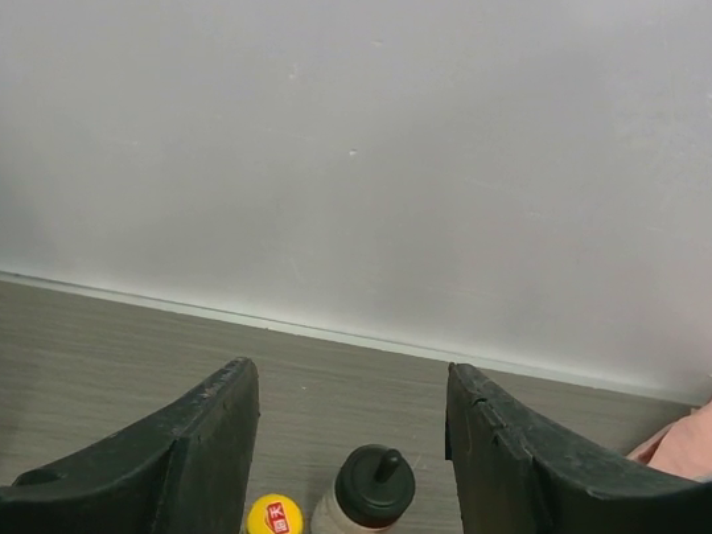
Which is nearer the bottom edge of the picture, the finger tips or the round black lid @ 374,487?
The round black lid @ 374,487.
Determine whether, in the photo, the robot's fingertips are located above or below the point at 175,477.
Above.
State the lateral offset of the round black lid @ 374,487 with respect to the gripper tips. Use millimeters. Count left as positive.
-14
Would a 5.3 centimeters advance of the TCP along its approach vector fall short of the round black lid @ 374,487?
Yes.
